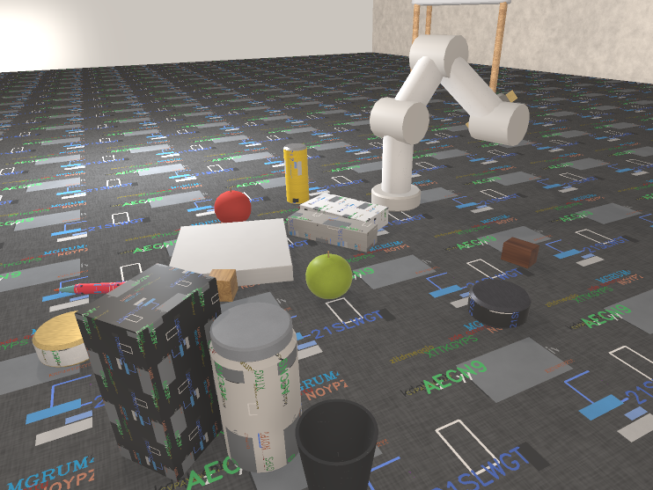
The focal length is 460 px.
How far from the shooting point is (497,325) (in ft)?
2.09

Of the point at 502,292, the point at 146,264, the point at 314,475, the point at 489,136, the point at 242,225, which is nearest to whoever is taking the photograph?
the point at 314,475

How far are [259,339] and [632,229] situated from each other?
86.7cm

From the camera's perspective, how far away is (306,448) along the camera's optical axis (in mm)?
402

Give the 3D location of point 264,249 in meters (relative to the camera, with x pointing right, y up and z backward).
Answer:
(-0.109, -0.008, -0.817)

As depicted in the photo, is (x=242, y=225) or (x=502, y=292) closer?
(x=502, y=292)

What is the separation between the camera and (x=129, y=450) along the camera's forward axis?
18.01 inches

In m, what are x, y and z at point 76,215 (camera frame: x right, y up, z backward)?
(-0.567, 0.068, -1.064)

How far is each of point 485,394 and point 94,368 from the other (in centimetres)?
41.3

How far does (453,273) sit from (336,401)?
43.8cm

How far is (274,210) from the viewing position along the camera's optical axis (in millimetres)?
1060

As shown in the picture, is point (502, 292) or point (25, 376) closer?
point (25, 376)

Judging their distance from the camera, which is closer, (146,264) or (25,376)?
(25,376)

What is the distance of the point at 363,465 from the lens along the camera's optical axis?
36.4cm

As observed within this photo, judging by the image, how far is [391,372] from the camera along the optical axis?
22.41 inches

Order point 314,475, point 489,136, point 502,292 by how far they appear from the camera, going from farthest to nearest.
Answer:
point 489,136, point 502,292, point 314,475

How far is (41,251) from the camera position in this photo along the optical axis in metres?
0.90

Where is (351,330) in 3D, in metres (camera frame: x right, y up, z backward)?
(0.035, -0.120, -0.649)

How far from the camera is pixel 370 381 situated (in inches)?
21.91

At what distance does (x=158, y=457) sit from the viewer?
17.18 inches

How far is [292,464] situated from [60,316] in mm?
395

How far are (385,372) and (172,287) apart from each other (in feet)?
0.93

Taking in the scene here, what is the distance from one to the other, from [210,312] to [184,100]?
2.31m
